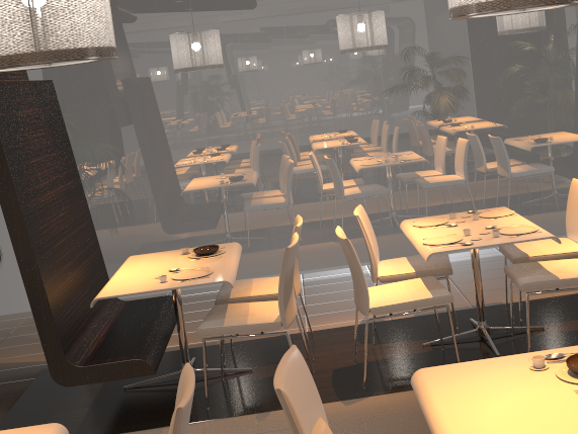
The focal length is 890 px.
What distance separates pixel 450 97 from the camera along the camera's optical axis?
776 cm

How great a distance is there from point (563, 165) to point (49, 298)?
481 cm

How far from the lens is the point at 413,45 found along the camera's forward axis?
7.69m

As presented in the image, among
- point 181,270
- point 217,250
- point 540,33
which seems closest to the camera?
point 181,270

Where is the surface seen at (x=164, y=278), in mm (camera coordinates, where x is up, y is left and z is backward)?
(-348, 708, -5261)

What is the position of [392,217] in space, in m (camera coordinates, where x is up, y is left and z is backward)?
(0.00, -0.92, -7.93)

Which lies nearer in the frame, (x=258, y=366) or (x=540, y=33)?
(x=258, y=366)

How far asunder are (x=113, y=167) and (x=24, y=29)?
423 cm

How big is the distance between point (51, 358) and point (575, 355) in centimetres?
299

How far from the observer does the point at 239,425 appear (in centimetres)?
494

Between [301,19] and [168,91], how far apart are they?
51.1 inches

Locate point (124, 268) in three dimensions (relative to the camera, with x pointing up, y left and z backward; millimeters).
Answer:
(-320, 1040, -5837)

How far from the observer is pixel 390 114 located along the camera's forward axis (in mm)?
7781

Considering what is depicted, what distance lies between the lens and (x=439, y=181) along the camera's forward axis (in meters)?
7.88

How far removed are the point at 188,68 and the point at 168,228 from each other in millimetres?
1398

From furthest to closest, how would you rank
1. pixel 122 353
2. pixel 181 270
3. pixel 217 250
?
pixel 217 250 > pixel 181 270 > pixel 122 353

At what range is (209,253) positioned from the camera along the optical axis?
5864 millimetres

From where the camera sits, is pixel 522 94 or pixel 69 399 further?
pixel 522 94

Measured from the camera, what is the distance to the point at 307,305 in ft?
23.5

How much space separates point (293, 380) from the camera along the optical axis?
3.06 meters

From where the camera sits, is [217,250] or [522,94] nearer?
[217,250]

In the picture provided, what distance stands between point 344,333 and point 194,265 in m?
1.27

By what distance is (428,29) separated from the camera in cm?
767
